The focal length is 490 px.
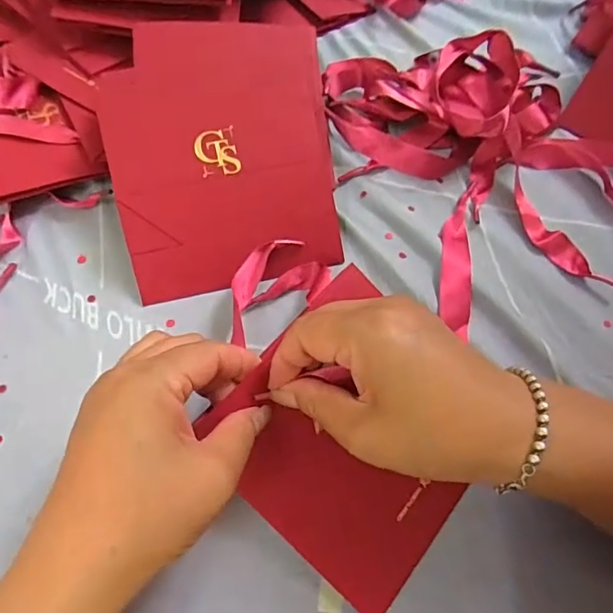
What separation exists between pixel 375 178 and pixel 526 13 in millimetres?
269

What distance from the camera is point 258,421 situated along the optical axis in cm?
24.9

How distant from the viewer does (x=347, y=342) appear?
212 millimetres

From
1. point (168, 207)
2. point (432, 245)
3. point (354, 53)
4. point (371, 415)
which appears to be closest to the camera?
point (371, 415)

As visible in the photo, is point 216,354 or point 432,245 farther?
point 432,245

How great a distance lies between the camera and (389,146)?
1.222ft

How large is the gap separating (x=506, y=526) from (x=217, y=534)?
161 mm

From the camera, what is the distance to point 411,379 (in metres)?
0.20

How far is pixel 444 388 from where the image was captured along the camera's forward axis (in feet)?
0.68

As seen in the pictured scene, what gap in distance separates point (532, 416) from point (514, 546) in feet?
0.37

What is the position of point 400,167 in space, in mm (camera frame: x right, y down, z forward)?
(73, -107, 381)

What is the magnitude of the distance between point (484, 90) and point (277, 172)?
183 mm

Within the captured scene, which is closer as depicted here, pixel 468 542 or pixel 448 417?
pixel 448 417

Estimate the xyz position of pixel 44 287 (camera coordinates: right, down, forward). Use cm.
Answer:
(-17.4, -1.3, 32.9)

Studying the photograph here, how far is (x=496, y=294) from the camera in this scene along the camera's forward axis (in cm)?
34.4

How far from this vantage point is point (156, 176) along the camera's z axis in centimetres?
32.0

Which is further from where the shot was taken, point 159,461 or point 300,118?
point 300,118

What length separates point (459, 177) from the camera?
1.284 ft

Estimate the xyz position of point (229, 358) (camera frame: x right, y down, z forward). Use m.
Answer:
(-0.038, 0.025, 0.242)

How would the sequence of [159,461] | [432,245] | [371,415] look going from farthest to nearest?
[432,245]
[371,415]
[159,461]

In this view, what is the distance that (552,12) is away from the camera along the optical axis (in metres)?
0.48

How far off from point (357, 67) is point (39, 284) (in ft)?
0.96

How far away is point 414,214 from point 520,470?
21.4 centimetres
